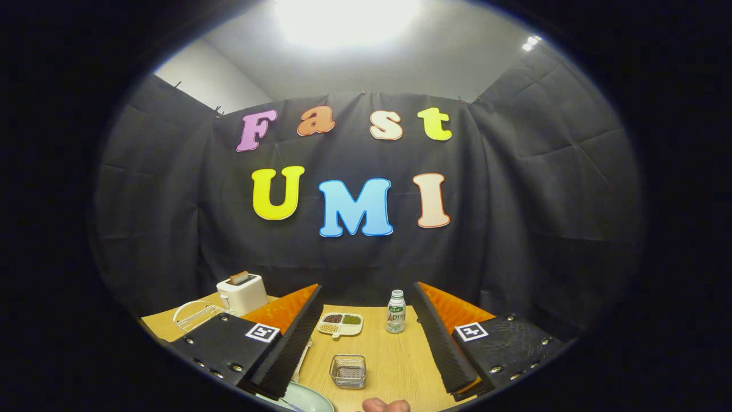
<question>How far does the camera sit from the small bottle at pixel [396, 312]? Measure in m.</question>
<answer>approx. 0.501 m</answer>
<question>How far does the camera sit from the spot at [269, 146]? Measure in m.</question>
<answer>approx. 0.861 m</answer>
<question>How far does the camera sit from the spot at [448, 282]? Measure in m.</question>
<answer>approx. 0.839 m</answer>
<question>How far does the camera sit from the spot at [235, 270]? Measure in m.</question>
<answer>approx. 0.790 m</answer>
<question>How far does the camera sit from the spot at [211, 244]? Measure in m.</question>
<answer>approx. 0.775 m</answer>
